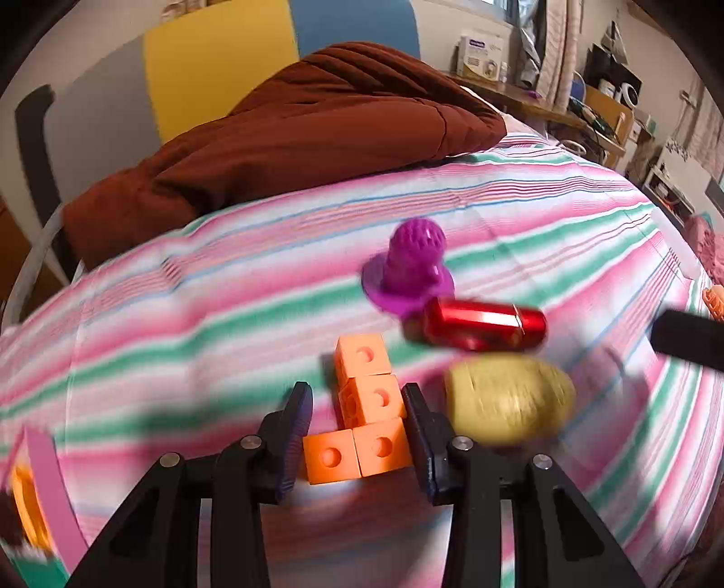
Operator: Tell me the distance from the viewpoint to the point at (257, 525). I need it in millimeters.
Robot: 48 millimeters.
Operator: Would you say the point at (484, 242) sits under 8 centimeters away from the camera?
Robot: No.
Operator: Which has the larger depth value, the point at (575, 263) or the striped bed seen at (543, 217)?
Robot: The striped bed seen at (543, 217).
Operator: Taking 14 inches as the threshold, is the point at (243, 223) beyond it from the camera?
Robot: No.
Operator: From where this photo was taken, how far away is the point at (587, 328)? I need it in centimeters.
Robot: 14.7 centimeters.
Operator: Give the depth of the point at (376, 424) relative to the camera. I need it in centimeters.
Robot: 9.6 centimeters.
